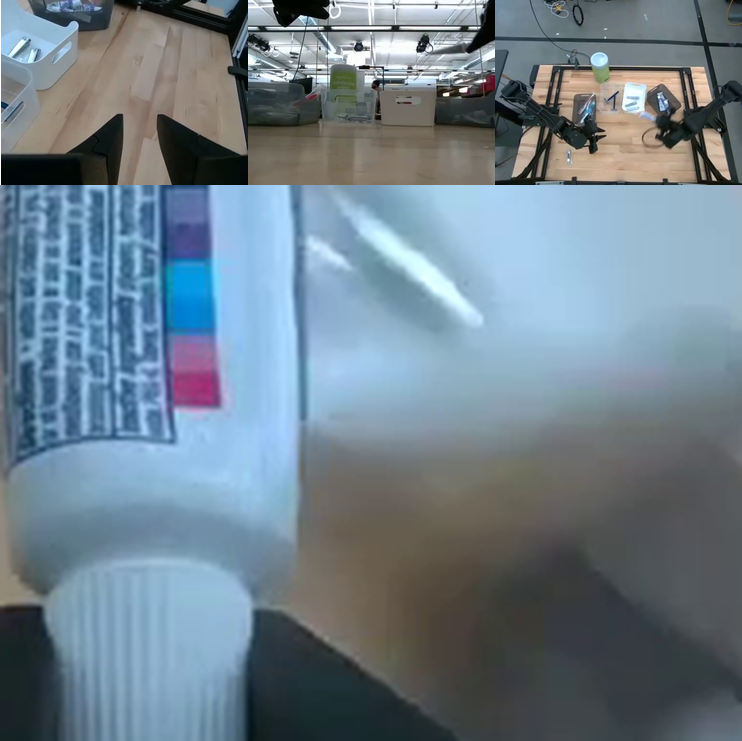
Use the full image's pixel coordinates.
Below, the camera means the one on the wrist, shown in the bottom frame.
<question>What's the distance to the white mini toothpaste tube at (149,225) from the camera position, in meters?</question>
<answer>Approximately 0.105 m.</answer>
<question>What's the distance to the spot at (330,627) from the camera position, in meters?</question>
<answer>Approximately 0.301 m.</answer>
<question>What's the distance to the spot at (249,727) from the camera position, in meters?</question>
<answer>Approximately 0.092 m.</answer>
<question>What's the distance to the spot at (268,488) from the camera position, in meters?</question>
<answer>Approximately 0.101 m.</answer>
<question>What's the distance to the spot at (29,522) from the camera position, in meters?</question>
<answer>Approximately 0.096 m.</answer>
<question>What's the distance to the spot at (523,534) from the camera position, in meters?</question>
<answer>Approximately 0.341 m.</answer>
